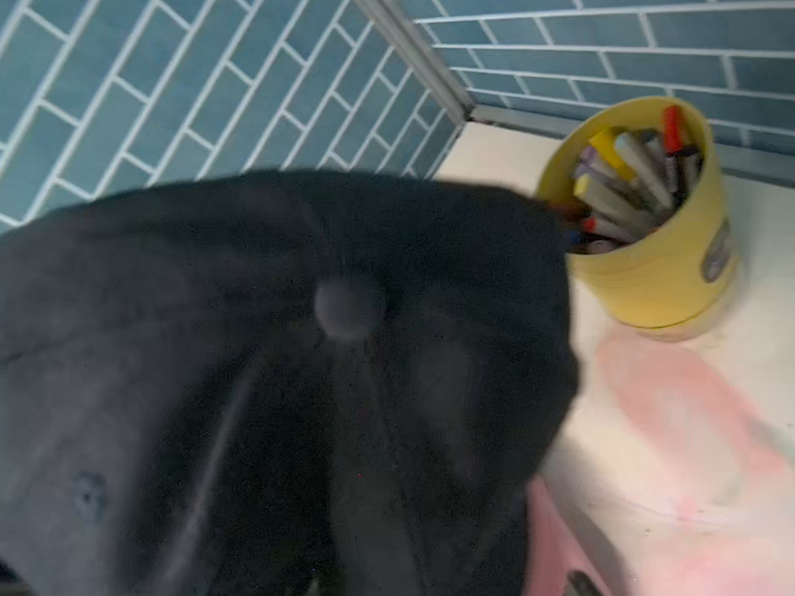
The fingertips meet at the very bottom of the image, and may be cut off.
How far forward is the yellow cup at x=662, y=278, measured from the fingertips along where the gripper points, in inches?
9.0 in.
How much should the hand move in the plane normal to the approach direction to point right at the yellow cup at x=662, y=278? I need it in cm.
15.3 cm right; 2.1 cm down.
